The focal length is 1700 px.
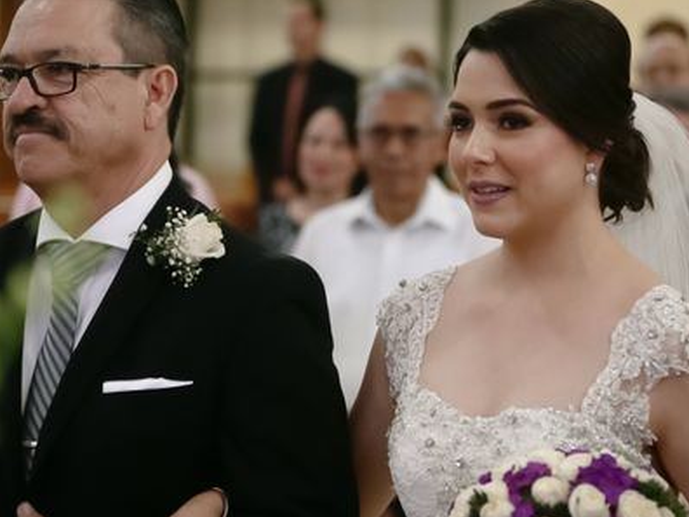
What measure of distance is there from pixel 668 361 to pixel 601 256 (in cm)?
22

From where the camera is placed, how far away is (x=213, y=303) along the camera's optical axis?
2329 millimetres

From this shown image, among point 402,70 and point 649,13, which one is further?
point 649,13

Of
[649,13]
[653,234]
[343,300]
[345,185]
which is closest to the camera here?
[653,234]

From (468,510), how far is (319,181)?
4.48m

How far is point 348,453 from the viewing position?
93.3 inches

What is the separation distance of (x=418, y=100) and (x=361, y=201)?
0.37m

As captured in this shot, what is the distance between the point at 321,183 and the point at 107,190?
4.16 m

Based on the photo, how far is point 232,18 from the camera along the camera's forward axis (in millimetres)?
15841

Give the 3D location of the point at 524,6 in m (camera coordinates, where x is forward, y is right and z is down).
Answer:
(2.46, 0.26, -0.37)

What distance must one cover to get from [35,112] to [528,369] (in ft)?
2.63

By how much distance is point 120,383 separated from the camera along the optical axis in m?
2.27

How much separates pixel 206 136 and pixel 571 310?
540 inches

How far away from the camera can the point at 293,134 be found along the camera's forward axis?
1025 centimetres

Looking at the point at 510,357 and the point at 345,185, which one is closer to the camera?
the point at 510,357

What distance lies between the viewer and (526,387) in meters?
2.48

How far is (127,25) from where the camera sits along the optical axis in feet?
7.75

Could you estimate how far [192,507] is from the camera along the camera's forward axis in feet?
7.07

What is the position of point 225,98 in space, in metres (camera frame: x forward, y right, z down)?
(15.96, -1.11, -1.49)

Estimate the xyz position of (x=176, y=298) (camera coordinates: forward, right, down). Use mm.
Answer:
(2336, -229, 55)

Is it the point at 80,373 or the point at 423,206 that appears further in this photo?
the point at 423,206

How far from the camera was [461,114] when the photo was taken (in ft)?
8.20

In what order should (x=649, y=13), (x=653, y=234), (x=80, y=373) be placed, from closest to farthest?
(x=80, y=373) < (x=653, y=234) < (x=649, y=13)
